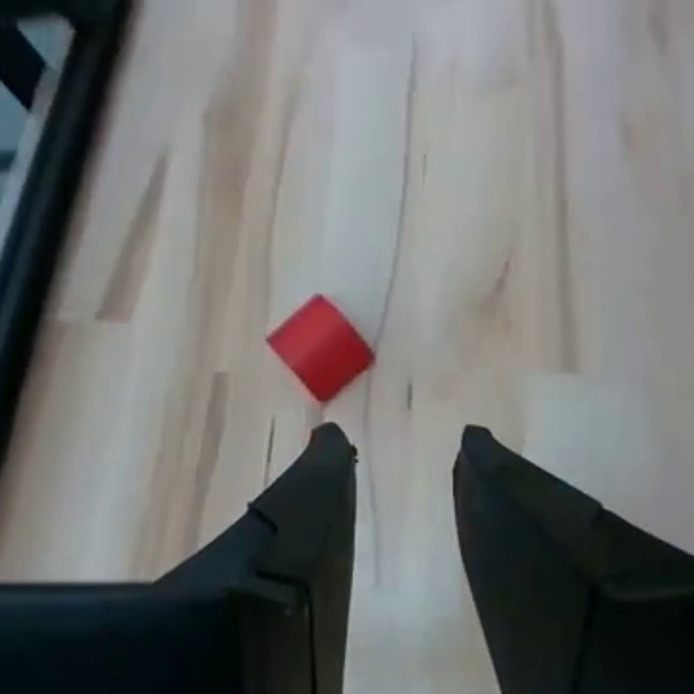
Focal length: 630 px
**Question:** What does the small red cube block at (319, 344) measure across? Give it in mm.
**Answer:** 34 millimetres.

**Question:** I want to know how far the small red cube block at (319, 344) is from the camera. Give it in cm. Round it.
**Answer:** 24 centimetres.

